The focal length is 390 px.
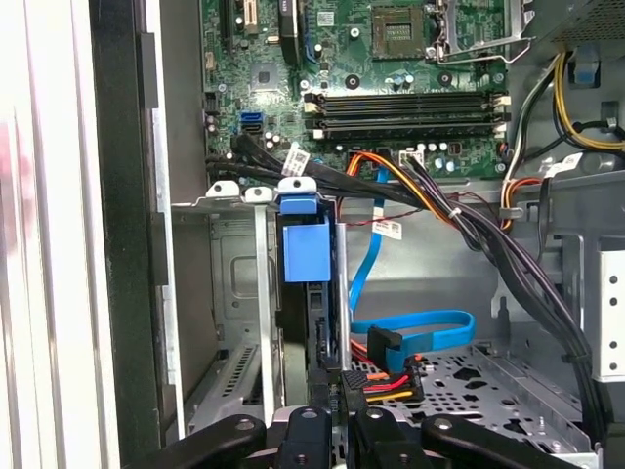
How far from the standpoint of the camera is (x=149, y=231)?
0.542ft

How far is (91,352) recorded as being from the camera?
34.5 centimetres

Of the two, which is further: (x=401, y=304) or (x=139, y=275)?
(x=401, y=304)

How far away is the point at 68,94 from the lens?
1.097 ft

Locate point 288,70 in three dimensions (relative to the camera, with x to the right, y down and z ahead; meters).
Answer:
(-0.017, -0.136, 0.314)

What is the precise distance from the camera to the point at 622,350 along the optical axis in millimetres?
176

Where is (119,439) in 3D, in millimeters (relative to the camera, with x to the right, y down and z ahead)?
(-83, 87, 167)

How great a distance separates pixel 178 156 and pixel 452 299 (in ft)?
0.83

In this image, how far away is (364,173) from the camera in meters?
0.31

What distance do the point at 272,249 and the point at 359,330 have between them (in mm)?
86

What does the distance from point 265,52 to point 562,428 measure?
1.066ft

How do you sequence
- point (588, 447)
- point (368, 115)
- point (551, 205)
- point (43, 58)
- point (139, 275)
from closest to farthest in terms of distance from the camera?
1. point (139, 275)
2. point (588, 447)
3. point (551, 205)
4. point (368, 115)
5. point (43, 58)

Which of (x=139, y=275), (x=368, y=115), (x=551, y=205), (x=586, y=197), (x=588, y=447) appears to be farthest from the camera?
(x=368, y=115)

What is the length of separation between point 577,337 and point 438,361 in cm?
13.0

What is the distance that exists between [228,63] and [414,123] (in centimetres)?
15.8

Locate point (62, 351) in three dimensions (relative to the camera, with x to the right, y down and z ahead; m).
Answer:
(-0.223, 0.101, 0.345)

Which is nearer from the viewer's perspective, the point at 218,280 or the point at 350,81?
the point at 350,81

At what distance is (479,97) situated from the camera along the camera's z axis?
30.6 centimetres

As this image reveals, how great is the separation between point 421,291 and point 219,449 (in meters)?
0.27

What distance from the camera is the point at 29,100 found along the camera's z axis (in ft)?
1.10

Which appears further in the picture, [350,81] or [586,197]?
[350,81]

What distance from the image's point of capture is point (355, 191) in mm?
258

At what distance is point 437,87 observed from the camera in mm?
314
